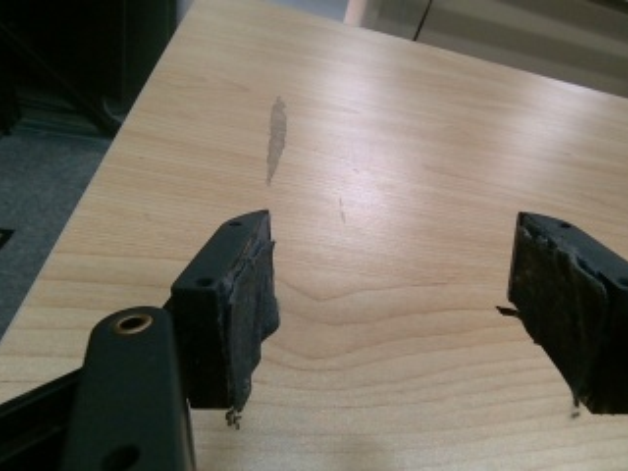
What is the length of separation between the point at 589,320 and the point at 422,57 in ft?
1.24

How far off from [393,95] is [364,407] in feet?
0.81

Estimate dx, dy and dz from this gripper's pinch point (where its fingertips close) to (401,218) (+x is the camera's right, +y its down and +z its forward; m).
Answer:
(0.023, -0.010, 0.097)

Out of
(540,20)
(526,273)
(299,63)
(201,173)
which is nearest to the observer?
(526,273)

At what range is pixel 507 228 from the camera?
0.22 m

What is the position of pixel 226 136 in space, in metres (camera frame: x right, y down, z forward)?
(-0.044, -0.051, 0.224)

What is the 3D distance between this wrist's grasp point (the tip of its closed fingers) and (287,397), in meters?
0.06

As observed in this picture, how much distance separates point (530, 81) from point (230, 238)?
452 mm

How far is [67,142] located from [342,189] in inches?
46.52

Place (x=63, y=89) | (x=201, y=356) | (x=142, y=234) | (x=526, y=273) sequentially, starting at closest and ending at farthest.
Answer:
(x=201, y=356) < (x=526, y=273) < (x=142, y=234) < (x=63, y=89)

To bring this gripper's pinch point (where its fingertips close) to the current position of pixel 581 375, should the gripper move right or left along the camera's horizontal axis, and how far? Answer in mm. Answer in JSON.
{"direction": "right", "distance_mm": 29}

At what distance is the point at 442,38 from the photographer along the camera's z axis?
140.3 cm

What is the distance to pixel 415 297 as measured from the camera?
171 mm

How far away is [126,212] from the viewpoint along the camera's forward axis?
0.17 meters

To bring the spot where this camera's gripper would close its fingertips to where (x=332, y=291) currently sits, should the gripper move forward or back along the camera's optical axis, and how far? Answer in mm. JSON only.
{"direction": "forward", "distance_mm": 54}

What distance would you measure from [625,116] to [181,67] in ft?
1.46

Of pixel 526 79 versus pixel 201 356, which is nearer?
pixel 201 356

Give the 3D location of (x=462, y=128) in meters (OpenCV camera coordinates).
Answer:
(0.108, -0.078, 0.301)

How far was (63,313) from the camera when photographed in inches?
5.34

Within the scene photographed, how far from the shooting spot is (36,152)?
3.661 ft

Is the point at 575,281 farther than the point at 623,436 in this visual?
No

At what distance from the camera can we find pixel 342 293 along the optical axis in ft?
0.54

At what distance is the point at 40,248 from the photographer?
0.92 m

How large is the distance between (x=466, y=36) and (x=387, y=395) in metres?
1.53

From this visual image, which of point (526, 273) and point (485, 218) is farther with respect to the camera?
point (485, 218)

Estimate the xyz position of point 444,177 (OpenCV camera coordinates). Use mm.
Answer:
(77, -34, 246)

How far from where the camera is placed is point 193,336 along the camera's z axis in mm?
72
